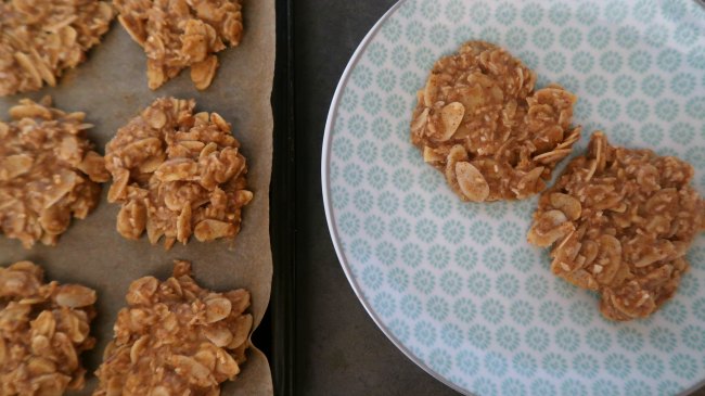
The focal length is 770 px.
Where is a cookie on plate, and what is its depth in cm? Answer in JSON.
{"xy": [491, 124], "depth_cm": 31.7}
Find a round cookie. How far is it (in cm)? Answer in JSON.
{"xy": [622, 227], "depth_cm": 31.2}
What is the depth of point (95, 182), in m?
0.330
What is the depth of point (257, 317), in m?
0.315
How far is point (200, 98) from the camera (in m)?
0.336
